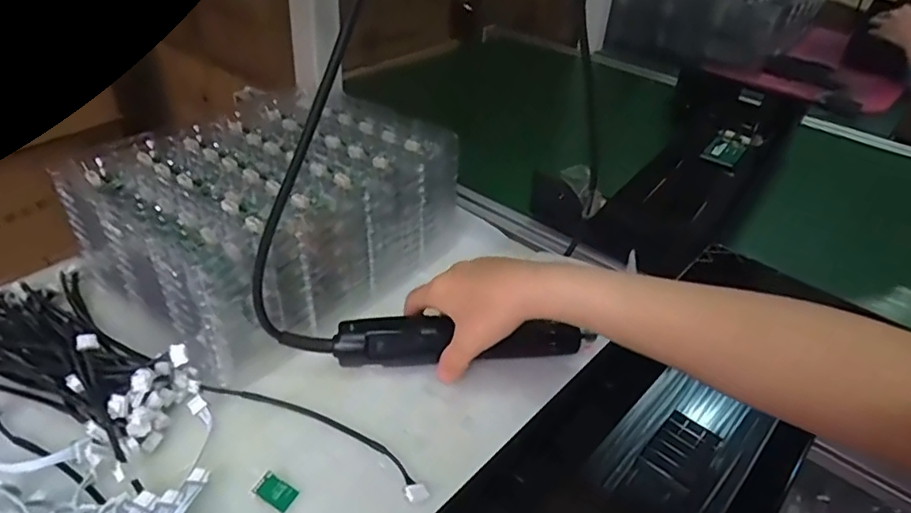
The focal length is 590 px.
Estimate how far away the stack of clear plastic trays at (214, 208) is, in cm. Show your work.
Edges: (101, 284), (457, 135)
True size across the view ≈ 35.5 cm
Size in the image = √((457 - 101)² + (284 - 135)²) = 386 px
Distance = focal length × true size / size in the image = 590 × 35.5 / 386 = 54.3 cm
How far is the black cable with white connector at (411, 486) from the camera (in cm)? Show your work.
Edges: (200, 385), (422, 501)
True size across the view ≈ 17.7 cm
Size in the image = √((422 - 200)² + (501 - 385)²) = 250 px
Distance = focal length × true size / size in the image = 590 × 17.7 / 250 = 41.8 cm
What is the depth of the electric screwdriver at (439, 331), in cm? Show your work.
Edges: (333, 354), (596, 336)
True size across the view ≈ 21.3 cm
Size in the image = √((596 - 333)² + (354 - 336)²) = 264 px
Distance = focal length × true size / size in the image = 590 × 21.3 / 264 = 47.6 cm
